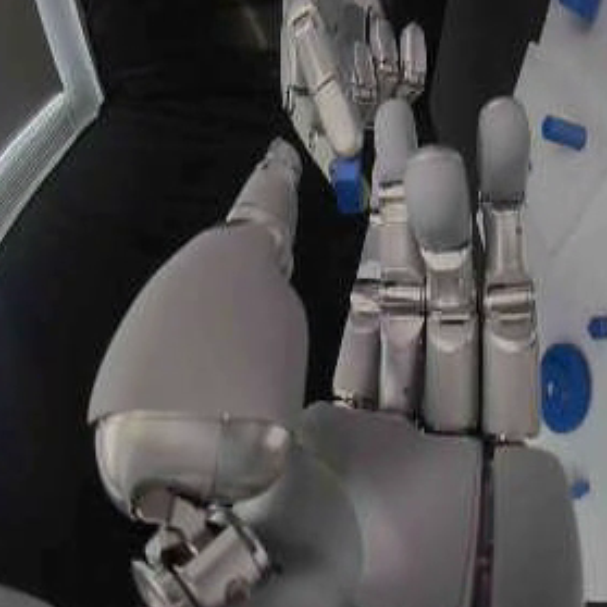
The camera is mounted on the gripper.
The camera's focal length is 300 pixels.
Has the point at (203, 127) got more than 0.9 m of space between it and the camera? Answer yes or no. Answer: yes
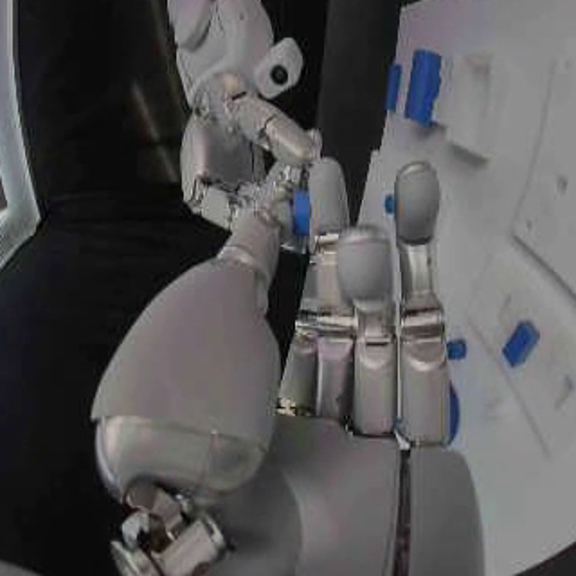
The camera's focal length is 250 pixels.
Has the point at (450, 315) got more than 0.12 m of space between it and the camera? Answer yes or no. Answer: yes
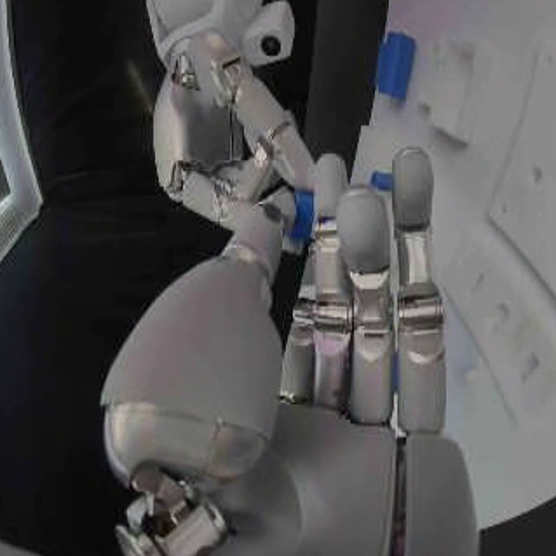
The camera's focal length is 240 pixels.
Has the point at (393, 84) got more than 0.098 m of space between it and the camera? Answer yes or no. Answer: yes
